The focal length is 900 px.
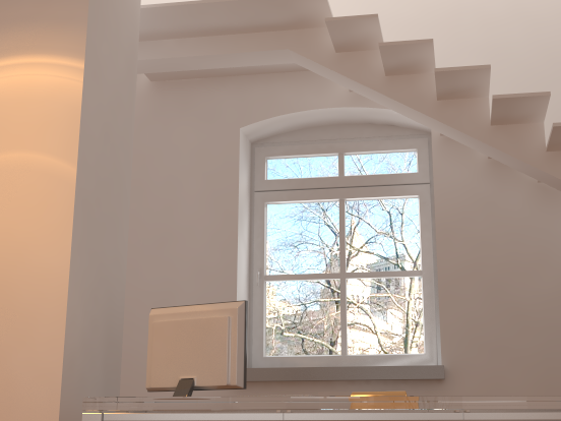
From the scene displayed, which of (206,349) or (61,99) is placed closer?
(206,349)

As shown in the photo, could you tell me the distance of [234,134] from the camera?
6.19m

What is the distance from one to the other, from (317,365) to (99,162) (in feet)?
7.57

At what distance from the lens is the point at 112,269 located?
15.1 feet

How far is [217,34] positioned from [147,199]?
1292mm

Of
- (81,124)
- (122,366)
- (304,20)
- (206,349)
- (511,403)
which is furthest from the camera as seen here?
(122,366)

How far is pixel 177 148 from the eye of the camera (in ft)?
20.5

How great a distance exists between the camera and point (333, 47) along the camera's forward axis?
547cm

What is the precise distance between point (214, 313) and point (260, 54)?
217 centimetres

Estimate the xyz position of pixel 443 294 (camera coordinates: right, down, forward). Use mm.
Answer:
(1023, 525, 5657)

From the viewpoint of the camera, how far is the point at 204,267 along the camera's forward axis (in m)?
6.01

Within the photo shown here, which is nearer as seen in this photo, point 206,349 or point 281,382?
point 206,349

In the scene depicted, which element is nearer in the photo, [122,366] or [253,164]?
[122,366]

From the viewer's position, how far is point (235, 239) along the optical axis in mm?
6013

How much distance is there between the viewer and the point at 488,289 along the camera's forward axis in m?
5.61

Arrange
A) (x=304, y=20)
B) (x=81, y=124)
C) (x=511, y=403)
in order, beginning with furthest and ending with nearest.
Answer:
(x=304, y=20) > (x=81, y=124) > (x=511, y=403)

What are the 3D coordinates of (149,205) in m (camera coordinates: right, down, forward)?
(-0.89, -0.03, 6.19)

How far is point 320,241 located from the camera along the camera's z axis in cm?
806

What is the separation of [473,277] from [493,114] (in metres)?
1.16

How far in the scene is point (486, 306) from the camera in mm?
5591

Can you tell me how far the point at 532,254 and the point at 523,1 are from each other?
1737 mm

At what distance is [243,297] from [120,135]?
175cm

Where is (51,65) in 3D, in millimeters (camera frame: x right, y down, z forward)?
(-1114, -705, 4384)
